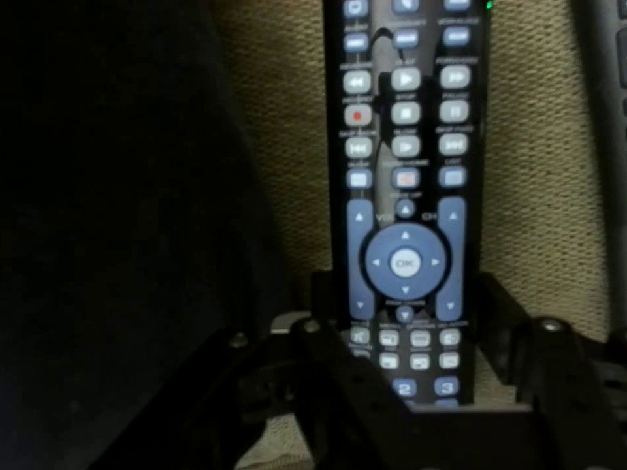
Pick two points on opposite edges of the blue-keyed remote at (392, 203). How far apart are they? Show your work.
Actual span ~ 4.4 cm
Endpoints: (330, 203), (480, 203)
Span in pixels = 480 - 330 = 150 px
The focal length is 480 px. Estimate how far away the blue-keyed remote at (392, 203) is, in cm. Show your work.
Depth = focal length * actual span / span in pixels = 480 * 4.4 / 150 = 14.1 cm
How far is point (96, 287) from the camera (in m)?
0.112
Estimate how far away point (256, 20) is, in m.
0.201
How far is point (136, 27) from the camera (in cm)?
11.8
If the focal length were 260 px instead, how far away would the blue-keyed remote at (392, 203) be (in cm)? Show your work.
Depth = focal length * actual span / span in pixels = 260 * 4.4 / 150 = 7.6 cm
